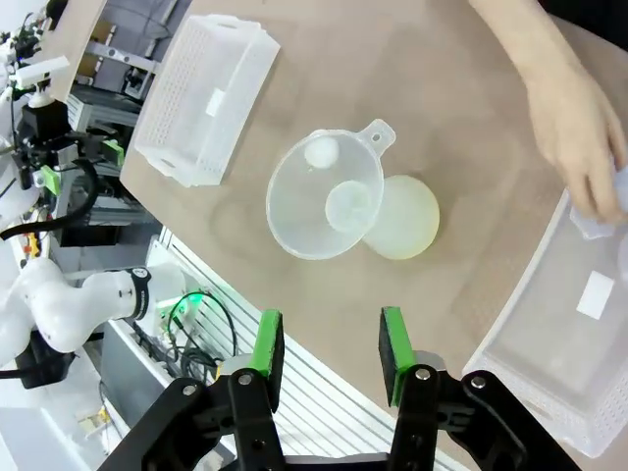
depth at the point at <512, 243>: 38.2 cm
farther from viewpoint the point at <325, 340> vs the point at <352, 204>: The point at <325, 340>
farther from camera (the point at <337, 143> vs the point at <105, 190>): The point at <105, 190>
